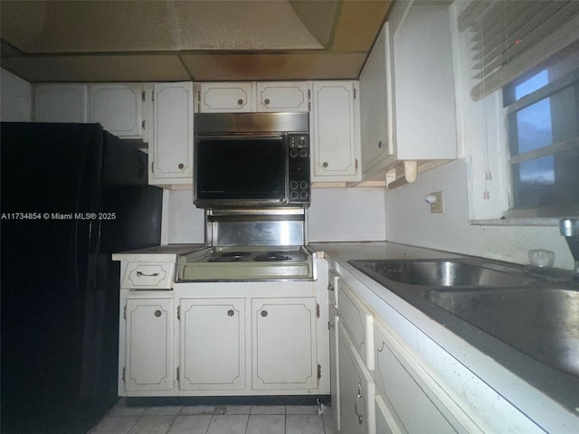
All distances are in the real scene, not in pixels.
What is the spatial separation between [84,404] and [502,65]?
247cm

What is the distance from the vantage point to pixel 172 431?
1270mm

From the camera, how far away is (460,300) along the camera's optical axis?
1.96ft

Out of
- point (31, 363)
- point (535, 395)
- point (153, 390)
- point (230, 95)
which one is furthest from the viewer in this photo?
point (230, 95)

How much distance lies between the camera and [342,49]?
1426 millimetres

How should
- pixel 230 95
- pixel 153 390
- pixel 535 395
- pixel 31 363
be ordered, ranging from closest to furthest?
pixel 535 395, pixel 31 363, pixel 153 390, pixel 230 95

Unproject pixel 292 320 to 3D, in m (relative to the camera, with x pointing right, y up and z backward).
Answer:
(0.02, -0.61, -1.41)

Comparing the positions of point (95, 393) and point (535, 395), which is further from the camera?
point (95, 393)

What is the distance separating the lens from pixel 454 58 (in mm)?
1158

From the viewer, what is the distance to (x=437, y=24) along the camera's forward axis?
1.14 m

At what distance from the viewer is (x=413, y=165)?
1.20m

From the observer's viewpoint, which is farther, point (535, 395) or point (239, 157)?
point (239, 157)

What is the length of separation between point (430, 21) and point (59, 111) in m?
2.37

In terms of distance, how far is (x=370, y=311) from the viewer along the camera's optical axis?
0.72 meters

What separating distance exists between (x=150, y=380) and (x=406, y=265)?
1537 mm

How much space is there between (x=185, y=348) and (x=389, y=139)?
1602mm

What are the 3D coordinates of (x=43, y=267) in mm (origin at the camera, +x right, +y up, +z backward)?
(-1183, -242, -1164)

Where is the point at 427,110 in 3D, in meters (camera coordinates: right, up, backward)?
(0.65, 0.50, -1.14)

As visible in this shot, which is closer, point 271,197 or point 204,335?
point 204,335

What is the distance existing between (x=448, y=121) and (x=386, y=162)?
0.31 metres

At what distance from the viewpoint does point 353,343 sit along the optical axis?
87 cm

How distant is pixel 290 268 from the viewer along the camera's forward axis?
1411 mm

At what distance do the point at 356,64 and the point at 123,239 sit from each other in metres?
1.83
